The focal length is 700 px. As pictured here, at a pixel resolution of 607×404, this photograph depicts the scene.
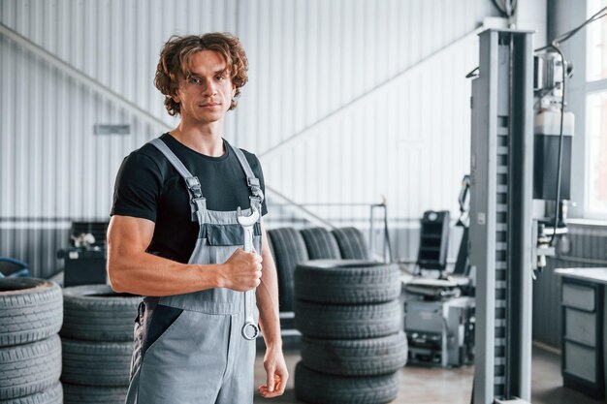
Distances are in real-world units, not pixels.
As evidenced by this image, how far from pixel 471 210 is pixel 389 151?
11.2 ft

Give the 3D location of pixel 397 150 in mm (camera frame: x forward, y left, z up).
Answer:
(6855, -914, 502)

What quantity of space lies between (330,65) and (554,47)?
3.50 meters

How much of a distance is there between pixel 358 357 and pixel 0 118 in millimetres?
4006

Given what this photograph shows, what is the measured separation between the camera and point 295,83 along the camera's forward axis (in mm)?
6680

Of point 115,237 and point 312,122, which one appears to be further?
point 312,122

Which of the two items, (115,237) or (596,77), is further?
(596,77)

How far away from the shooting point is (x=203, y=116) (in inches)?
66.5

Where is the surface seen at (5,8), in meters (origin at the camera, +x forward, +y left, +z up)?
(6.17, 2.62, 1.71)

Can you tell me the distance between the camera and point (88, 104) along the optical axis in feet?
20.7

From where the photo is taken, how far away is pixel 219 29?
21.5ft

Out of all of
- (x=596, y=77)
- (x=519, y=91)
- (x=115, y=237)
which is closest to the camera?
(x=115, y=237)

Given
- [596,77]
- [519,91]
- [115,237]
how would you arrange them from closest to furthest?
1. [115,237]
2. [519,91]
3. [596,77]

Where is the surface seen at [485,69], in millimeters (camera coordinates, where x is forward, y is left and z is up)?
(3357, -870, 636)

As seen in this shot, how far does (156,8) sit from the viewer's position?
254 inches

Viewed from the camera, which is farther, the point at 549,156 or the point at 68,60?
the point at 68,60

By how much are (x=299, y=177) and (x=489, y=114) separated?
3456 millimetres

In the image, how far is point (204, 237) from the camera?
1671 mm

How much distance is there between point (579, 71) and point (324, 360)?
3.64 metres

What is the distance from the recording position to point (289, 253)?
19.3ft

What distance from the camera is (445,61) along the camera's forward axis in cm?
694

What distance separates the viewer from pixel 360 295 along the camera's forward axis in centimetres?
417

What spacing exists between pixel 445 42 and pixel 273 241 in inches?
108
